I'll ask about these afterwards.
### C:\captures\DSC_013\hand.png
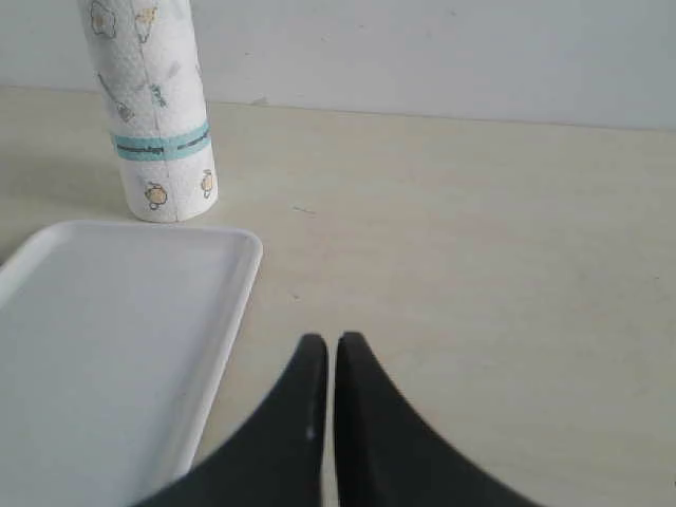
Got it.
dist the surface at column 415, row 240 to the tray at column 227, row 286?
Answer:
162 mm
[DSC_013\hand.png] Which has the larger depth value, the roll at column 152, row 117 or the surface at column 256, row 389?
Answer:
the roll at column 152, row 117
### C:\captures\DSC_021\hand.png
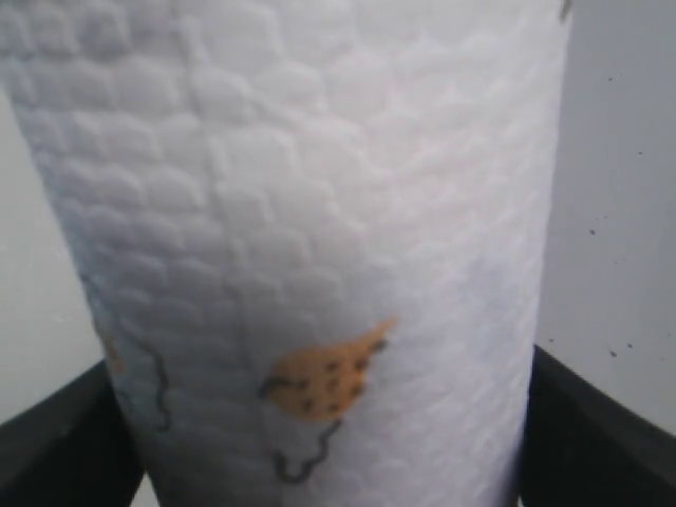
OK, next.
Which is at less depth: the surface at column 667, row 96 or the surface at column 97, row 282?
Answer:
the surface at column 97, row 282
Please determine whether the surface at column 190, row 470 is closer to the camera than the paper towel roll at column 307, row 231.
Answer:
no
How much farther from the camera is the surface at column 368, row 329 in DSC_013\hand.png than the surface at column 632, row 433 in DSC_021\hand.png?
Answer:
283 mm
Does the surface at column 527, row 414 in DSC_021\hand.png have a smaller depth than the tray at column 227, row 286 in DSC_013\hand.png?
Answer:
yes
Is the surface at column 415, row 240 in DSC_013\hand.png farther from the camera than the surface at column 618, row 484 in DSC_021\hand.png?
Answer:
yes
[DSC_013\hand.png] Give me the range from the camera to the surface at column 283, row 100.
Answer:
689 mm
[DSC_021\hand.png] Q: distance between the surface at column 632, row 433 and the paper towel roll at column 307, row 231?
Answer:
61 mm
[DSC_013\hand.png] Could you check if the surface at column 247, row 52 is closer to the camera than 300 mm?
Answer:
no
